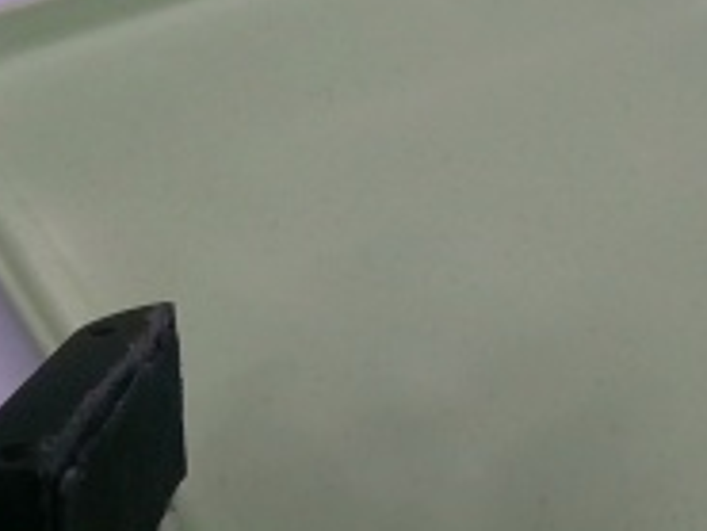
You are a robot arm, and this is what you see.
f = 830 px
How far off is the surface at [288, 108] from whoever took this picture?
Around 0.23 metres.

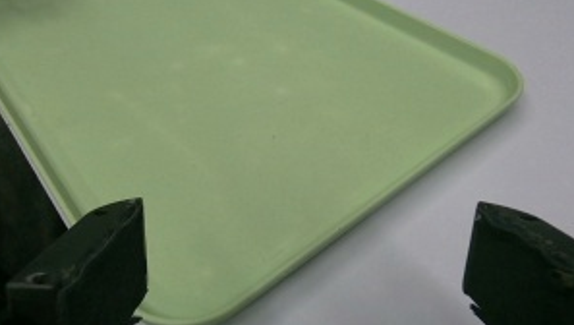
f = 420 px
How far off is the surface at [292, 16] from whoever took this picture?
Around 0.34 metres.

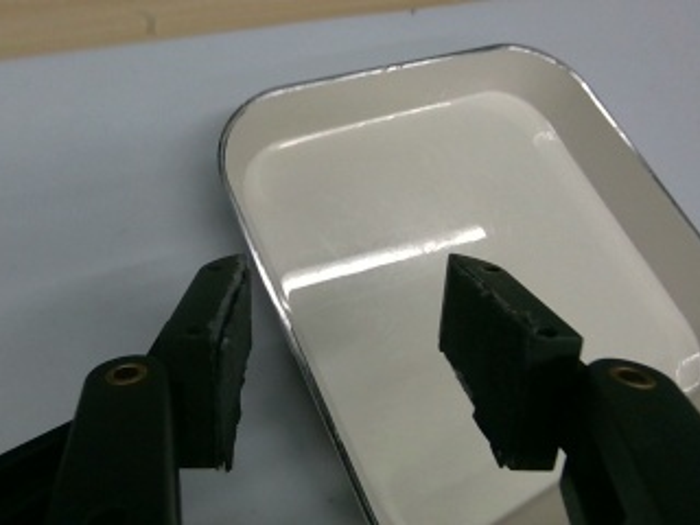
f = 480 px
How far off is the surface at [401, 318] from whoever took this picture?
Around 0.16 metres.

